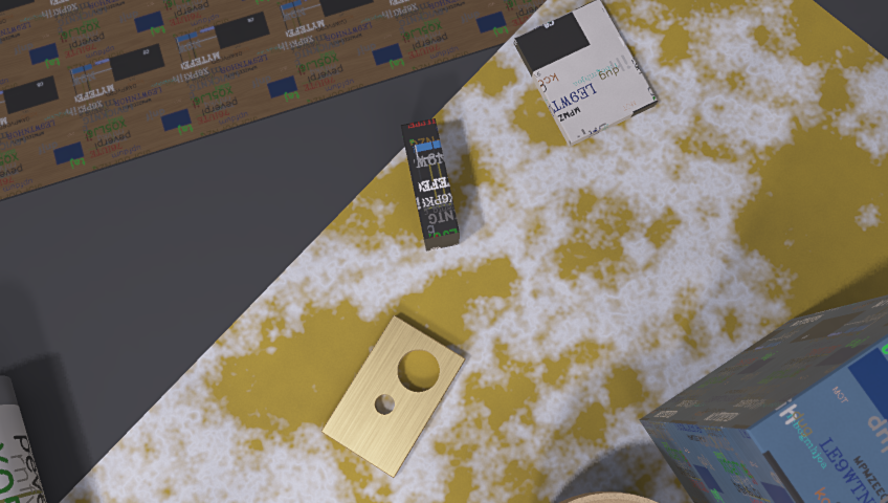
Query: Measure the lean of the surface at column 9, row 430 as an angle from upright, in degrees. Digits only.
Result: 9
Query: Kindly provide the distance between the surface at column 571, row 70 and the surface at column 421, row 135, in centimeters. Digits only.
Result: 9.7
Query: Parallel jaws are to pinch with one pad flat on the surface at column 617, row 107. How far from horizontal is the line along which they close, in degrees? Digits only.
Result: 90
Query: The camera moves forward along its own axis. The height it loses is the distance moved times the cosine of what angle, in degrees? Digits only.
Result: 11
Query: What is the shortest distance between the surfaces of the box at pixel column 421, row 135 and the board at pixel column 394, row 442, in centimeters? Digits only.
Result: 3.9
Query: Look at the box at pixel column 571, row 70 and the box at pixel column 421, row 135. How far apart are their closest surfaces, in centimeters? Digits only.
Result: 6.4
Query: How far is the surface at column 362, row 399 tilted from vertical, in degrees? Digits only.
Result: 90
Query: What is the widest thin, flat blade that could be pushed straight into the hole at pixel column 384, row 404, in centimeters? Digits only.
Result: 1.0
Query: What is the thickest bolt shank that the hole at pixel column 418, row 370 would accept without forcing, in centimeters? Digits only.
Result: 2.2
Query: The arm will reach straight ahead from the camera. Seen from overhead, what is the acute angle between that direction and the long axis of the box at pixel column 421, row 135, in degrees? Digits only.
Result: 7
